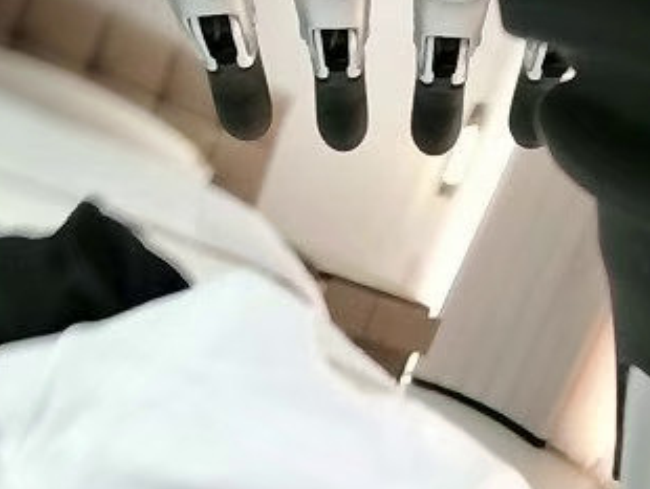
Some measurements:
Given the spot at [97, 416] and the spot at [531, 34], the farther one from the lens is the spot at [97, 416].
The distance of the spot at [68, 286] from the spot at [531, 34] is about 259 mm.
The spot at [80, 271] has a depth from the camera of 287 mm.
